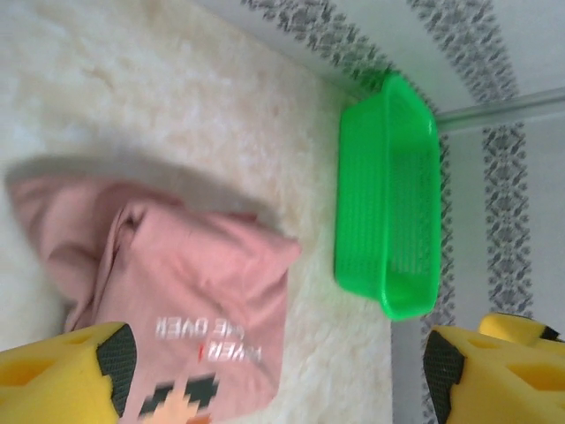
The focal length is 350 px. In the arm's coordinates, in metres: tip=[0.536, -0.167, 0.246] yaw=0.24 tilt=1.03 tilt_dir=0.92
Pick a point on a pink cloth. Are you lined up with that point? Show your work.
Pink cloth: at (195, 282)
Spot straight below the gripper: (14, 288)
Error right in the image ≈ 0.118 m
Error up in the image ≈ 0.001 m
Image right, in the arm's axes = (cos(yaw), sin(yaw)) = (cos(0.24), sin(0.24)) = (0.971, 0.238)
Image up, in the arm's axes = (-sin(yaw), cos(yaw)) = (-0.238, 0.971)
Move = error right × image right + error up × image up = 0.118 × (0.971, 0.238) + 0.001 × (-0.238, 0.971) = (0.114, 0.029) m
New position = tip + move = (0.536, -0.167) + (0.114, 0.029) = (0.650, -0.138) m
Distance to move = √(0.114² + 0.029²) = 0.118 m
Lined up (within 0.02 m)? 0.118 ≥ 0.02, so no
